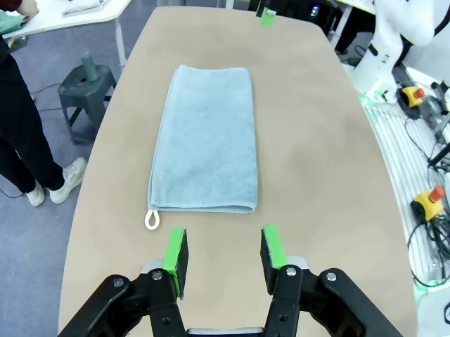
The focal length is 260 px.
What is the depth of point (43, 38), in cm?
210.4
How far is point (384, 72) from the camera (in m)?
0.724
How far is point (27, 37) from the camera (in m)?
2.108
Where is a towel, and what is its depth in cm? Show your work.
Position in the image: (206, 152)
Opposite edges: (155, 147), (256, 152)
Size in the image = √((256 - 155)² + (152 - 147)²) = 101 px
Physical size ≈ 17.9 cm
Distance = focal length · physical size / size in the image = 260 · 17.9 / 101 = 46.1 cm
